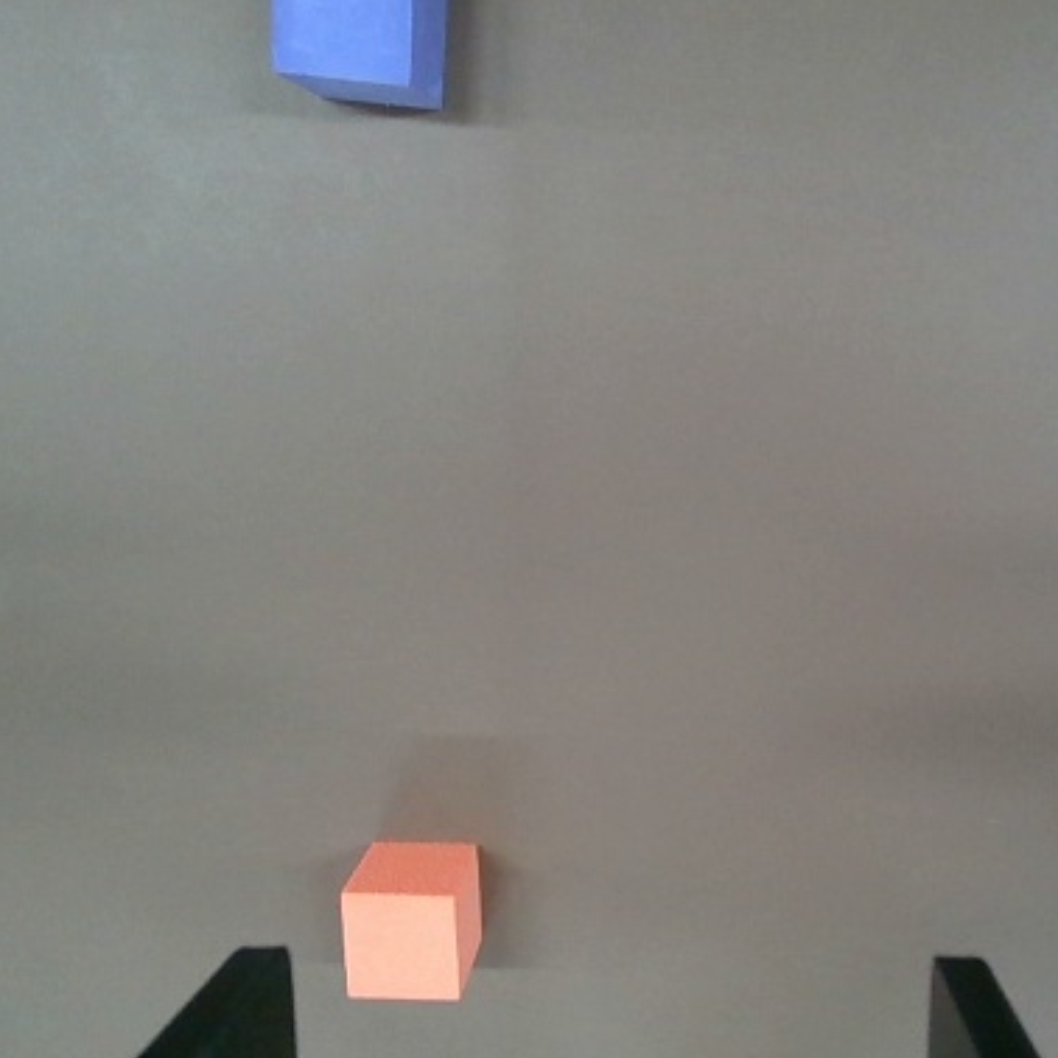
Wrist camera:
the orange block located at (407, 922) - width - 3.0in
depth reading for the purple block located at (359, 15) - 18.0in
